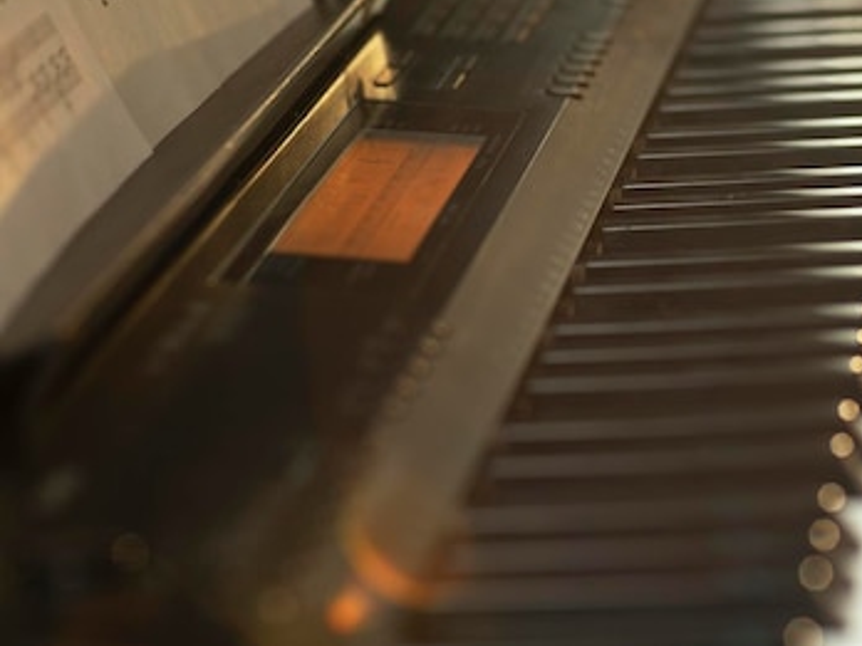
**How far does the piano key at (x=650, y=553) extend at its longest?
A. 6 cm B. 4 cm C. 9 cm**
C

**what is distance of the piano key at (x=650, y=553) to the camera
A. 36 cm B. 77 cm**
B

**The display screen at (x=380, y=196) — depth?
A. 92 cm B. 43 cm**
A

